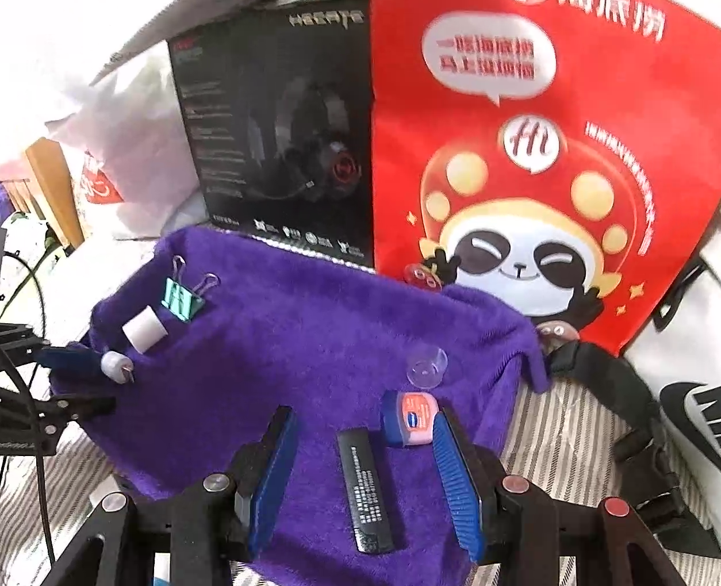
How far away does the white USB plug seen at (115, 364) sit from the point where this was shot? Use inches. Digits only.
9.0
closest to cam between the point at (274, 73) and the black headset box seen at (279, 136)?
point at (274, 73)
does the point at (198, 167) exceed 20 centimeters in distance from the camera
Yes.
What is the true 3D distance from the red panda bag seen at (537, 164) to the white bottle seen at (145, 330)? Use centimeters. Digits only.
30.9
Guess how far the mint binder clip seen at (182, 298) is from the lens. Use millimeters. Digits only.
284
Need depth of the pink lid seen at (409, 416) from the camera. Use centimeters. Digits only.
20.1
